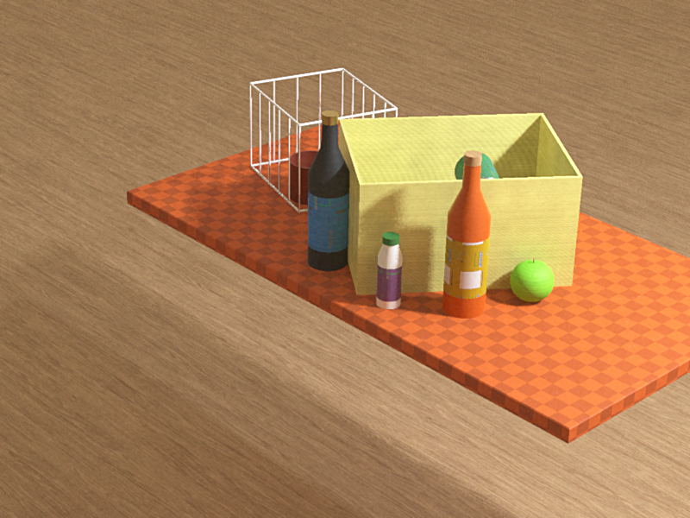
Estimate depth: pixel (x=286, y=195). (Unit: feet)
About 10.5 feet
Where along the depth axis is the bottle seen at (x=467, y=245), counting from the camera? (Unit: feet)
About 8.9 feet
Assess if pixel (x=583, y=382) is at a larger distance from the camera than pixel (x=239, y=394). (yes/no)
No
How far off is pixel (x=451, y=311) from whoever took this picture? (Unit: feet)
About 9.1 feet
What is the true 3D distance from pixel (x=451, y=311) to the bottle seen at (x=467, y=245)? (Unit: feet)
About 0.4 feet
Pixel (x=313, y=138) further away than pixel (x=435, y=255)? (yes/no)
Yes
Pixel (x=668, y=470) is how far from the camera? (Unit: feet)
About 12.2 feet
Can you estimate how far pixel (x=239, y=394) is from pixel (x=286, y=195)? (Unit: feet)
About 3.0 feet
